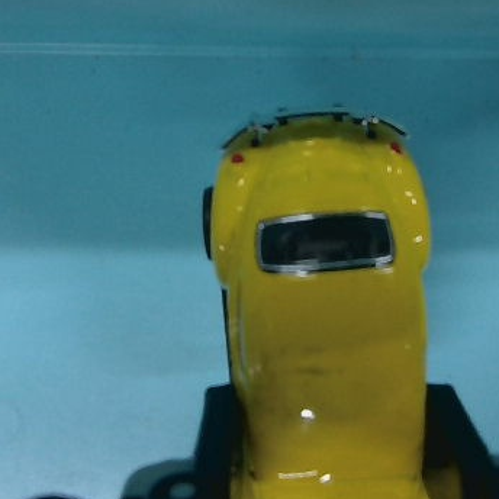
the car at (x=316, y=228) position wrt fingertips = 4 mm to the left, 51 mm up and 20 mm back
